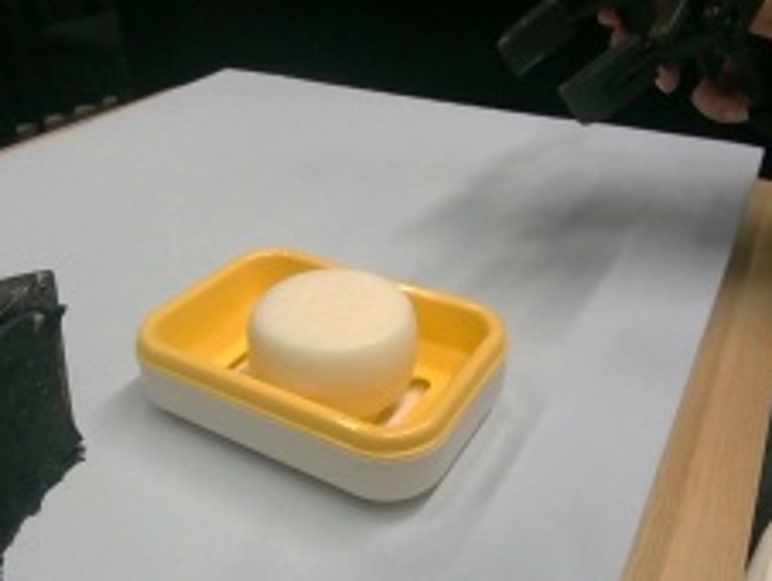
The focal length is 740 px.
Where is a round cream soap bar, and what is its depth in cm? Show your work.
Pixel: (333, 319)
Opposite edges: (259, 303), (411, 364)
Apparent size = √((411 − 259)² + (364 − 303)²) = 164 px
Actual size ≈ 6.1 cm
Distance = focal length × actual size ÷ apparent size = 740 × 6.1 ÷ 164 = 27.5 cm
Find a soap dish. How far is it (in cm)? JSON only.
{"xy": [384, 459], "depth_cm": 23.9}
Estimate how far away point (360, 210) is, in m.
0.468
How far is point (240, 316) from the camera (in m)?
0.334
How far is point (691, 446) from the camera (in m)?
0.300
